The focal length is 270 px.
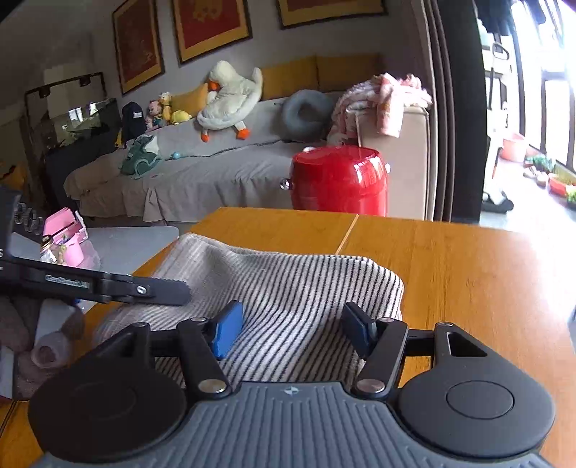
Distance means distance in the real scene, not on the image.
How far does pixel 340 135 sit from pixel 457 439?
0.99 meters

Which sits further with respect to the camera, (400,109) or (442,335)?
(400,109)

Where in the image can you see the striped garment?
(288,288)

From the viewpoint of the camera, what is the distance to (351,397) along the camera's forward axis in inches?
2.05

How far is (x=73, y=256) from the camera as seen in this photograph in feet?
2.09

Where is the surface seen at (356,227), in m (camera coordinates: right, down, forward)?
(0.088, -0.022, 0.357)

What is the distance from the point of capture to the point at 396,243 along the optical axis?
12.17 inches

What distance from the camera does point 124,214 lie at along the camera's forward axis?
148.2 cm

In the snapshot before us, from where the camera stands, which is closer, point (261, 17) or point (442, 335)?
point (442, 335)

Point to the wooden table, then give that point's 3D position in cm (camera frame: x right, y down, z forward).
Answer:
(468, 274), at (18.7, 3.1, 23.7)

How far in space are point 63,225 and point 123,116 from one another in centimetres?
168.8

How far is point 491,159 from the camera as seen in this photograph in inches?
49.63

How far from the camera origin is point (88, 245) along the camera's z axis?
30.66 inches

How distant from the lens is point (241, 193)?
1068mm

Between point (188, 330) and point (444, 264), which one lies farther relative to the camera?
point (444, 264)

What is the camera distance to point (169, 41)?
1.59m

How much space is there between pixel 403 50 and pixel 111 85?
274.0cm

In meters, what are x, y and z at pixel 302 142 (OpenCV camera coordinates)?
(0.062, -0.538, 1.349)

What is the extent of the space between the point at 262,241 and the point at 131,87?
8.697 feet
